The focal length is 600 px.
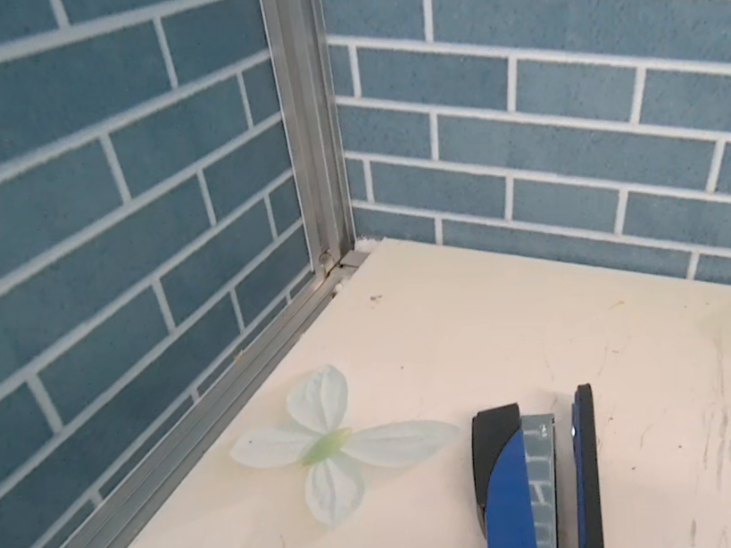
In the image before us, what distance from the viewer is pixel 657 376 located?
332 mm

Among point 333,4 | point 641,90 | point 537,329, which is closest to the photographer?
point 537,329

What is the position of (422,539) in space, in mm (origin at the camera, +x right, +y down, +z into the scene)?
(26, 116, 267)

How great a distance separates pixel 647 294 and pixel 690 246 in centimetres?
7.3

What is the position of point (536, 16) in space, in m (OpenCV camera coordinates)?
(0.122, -0.166, 0.427)

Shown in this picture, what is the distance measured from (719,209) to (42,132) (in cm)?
42.1

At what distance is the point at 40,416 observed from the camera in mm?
349

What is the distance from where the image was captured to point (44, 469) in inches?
13.91

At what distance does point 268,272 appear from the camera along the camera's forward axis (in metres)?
0.523

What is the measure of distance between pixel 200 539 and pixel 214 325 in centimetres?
19.8

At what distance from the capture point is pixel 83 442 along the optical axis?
0.373 m

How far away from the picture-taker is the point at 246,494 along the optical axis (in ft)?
1.008

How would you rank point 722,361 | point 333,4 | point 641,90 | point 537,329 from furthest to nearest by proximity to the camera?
point 333,4
point 641,90
point 537,329
point 722,361

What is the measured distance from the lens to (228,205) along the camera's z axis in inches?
18.53

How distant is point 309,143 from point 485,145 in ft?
0.467

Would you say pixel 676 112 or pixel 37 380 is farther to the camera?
pixel 676 112

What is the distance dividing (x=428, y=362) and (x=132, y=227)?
18.7cm

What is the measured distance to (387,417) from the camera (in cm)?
33.8

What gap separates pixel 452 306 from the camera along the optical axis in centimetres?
42.2

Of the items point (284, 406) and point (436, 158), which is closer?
point (284, 406)

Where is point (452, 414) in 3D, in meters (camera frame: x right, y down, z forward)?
(0.050, 0.076, 0.332)

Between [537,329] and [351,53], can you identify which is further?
[351,53]

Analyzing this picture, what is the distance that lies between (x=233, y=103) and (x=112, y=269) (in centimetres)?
14.6
